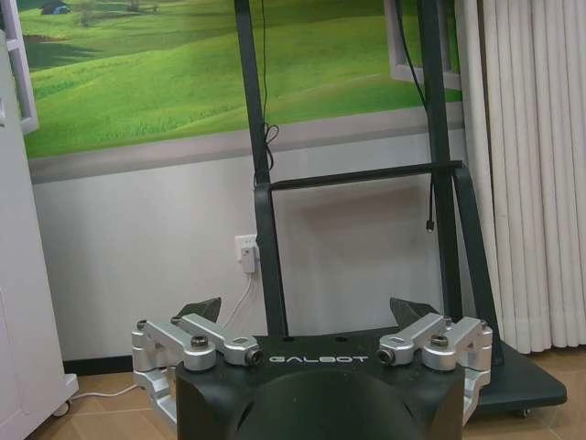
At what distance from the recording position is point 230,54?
45.19 inches

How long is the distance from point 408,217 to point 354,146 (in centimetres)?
29.2

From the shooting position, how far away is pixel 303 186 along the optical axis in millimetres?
883

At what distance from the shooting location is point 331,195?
1.176 metres

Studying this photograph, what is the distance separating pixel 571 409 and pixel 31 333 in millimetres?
1315

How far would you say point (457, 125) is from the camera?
113.5 cm

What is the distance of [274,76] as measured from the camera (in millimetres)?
1148

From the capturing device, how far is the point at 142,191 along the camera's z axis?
1202 mm

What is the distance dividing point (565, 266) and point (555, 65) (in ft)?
1.825

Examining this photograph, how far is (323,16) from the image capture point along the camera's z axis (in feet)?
3.686

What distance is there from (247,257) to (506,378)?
2.512 feet

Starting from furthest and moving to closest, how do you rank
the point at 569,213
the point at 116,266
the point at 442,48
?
the point at 116,266 > the point at 442,48 > the point at 569,213

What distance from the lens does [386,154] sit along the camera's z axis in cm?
115.7

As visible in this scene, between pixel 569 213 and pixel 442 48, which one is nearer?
pixel 569 213

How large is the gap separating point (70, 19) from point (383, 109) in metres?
1.056

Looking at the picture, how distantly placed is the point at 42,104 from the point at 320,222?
1.006 meters

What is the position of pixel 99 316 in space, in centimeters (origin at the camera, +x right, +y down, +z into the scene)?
(-66.2, 33.1, 125.3)

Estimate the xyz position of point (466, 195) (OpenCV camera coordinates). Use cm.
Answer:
(45.4, -6.8, 91.1)

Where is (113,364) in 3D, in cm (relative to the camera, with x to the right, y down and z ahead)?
(-61.5, 50.1, 125.9)

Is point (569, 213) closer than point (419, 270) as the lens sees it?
Yes

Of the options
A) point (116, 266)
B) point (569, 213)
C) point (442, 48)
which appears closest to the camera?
point (569, 213)

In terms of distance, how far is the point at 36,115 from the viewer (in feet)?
3.914

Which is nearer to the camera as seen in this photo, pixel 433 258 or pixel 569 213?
pixel 569 213
